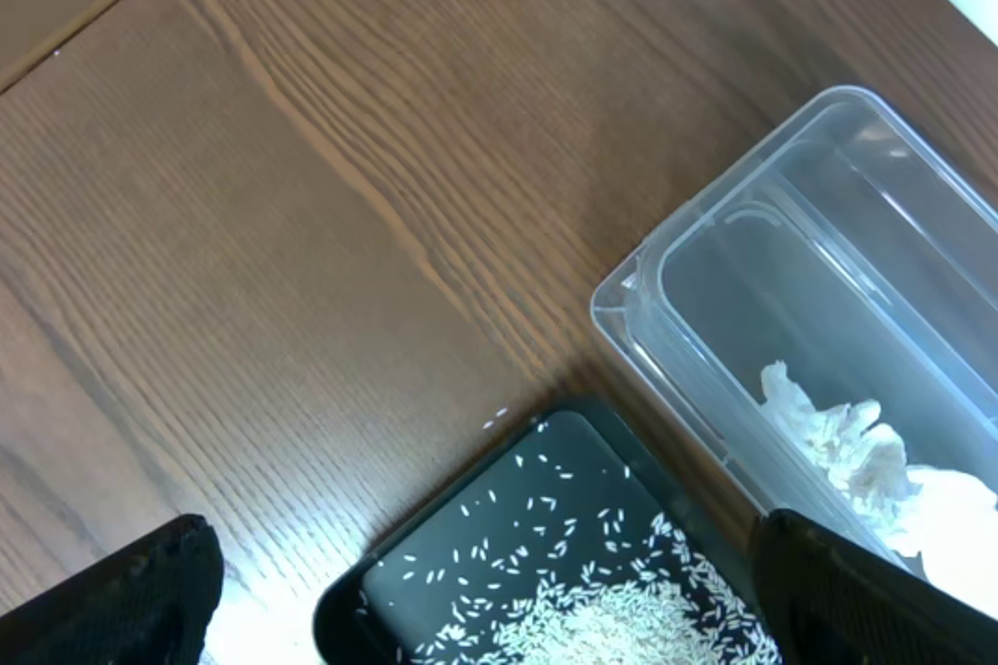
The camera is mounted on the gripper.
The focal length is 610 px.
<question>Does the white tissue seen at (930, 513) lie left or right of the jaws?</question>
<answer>Right.</answer>
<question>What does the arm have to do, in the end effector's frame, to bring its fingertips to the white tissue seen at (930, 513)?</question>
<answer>224 millimeters to the right; 140 millimeters down; 158 millimeters forward.</answer>
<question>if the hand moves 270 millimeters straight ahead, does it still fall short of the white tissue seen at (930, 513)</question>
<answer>No.</answer>
